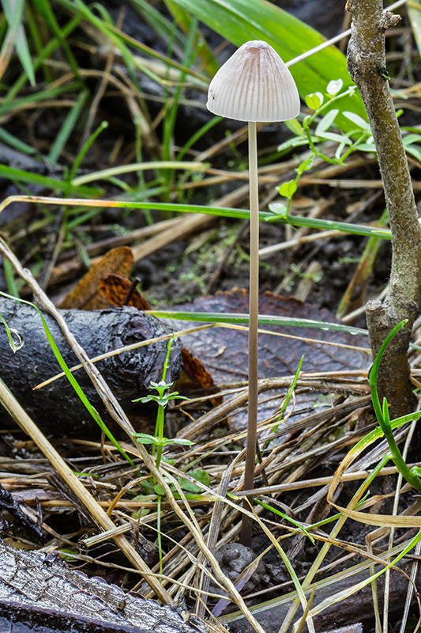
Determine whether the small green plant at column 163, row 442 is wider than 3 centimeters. no
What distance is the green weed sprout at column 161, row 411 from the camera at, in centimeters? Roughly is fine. roughly 17 centimeters
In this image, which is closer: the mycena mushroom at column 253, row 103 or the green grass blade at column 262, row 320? the mycena mushroom
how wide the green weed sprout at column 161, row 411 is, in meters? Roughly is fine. roughly 0.01 meters
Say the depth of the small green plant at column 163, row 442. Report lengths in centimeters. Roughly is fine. roughly 16 centimeters
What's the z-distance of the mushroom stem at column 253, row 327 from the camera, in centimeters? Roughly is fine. roughly 16 centimeters
